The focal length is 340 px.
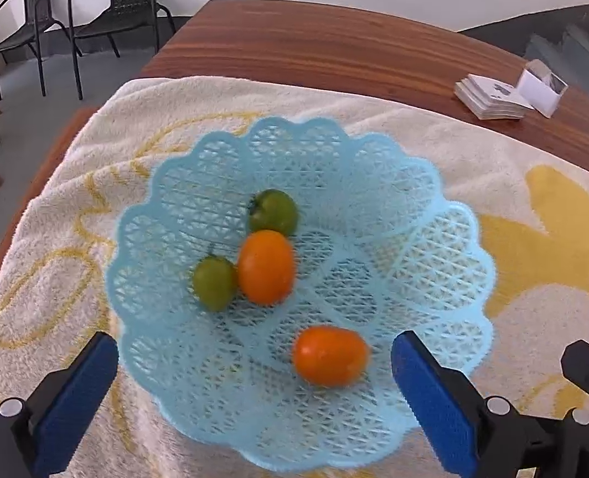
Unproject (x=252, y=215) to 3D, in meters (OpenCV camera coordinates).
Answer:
(-0.027, -0.015, 0.216)

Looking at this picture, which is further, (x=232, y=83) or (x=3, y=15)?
(x=3, y=15)

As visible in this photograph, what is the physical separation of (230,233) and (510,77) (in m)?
0.57

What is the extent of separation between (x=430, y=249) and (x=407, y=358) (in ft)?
0.41

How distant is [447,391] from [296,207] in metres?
0.17

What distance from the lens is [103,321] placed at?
192mm

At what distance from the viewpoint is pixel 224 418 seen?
0.464ft

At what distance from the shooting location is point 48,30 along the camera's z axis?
1.68 m

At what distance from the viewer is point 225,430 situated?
0.431 ft

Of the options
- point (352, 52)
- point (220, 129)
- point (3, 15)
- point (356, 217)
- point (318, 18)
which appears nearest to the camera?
point (356, 217)

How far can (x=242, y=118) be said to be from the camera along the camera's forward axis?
1.021ft

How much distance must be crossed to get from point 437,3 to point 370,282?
1854 millimetres

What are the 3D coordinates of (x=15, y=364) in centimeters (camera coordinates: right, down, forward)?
(-18.8, 8.8, 16.3)

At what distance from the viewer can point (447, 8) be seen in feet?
4.50

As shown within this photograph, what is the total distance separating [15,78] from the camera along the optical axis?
180.4 cm

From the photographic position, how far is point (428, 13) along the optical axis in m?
1.42

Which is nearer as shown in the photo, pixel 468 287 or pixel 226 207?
pixel 468 287

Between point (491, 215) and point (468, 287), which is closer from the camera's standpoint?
point (468, 287)

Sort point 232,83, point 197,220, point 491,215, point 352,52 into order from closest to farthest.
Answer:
point 197,220, point 491,215, point 232,83, point 352,52

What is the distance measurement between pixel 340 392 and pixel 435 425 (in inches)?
4.05

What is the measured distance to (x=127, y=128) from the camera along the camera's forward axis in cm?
29.6

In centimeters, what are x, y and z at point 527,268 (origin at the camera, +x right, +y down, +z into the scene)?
(20.3, 2.5, 24.3)

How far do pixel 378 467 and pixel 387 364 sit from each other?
62 mm
